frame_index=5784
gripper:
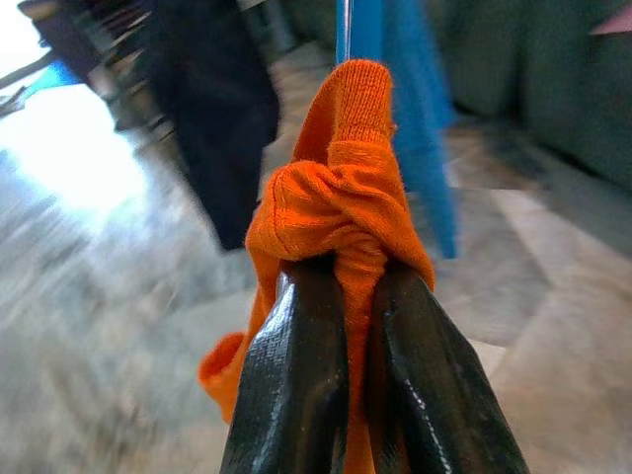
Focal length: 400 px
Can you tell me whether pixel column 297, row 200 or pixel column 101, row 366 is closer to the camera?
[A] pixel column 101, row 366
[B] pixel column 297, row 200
[B] pixel column 297, row 200

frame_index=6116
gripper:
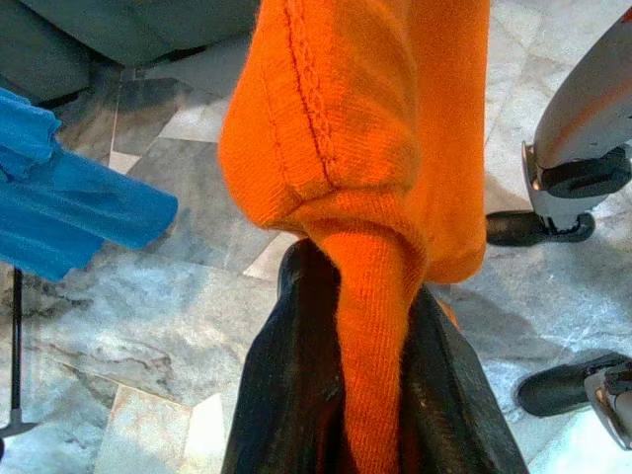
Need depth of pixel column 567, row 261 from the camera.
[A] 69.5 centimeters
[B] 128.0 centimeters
[A] 69.5 centimeters

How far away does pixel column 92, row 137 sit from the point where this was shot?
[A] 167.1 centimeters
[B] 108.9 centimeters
[B] 108.9 centimeters

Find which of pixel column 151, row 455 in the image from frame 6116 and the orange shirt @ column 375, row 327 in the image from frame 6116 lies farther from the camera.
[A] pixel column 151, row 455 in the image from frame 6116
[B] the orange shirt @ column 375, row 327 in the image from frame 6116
[A] pixel column 151, row 455 in the image from frame 6116

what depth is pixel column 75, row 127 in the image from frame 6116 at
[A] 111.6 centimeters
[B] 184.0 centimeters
[A] 111.6 centimeters

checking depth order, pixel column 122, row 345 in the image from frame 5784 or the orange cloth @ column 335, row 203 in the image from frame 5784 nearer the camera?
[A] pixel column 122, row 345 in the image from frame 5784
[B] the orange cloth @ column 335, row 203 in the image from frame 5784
[B] the orange cloth @ column 335, row 203 in the image from frame 5784

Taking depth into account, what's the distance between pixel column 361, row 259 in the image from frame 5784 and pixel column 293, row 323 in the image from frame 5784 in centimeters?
1.9 centimeters

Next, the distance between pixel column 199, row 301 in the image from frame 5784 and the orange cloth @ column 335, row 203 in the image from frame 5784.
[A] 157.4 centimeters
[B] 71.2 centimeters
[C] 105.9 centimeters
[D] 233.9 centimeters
[C] 105.9 centimeters

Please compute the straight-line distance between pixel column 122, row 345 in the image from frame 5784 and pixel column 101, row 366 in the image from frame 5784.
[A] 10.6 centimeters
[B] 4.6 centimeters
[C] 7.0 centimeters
[C] 7.0 centimeters

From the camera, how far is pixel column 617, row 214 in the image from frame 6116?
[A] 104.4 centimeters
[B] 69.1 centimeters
[B] 69.1 centimeters

